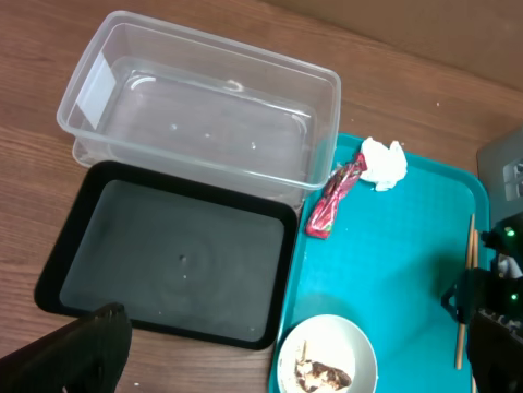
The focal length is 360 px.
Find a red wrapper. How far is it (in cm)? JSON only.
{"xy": [344, 179], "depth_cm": 51.2}
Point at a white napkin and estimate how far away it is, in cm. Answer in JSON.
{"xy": [385, 159], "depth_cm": 54.7}
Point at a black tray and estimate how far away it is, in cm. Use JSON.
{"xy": [174, 246], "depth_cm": 45.8}
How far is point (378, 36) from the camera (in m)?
0.673
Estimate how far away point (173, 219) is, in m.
0.469
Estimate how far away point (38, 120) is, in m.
0.475
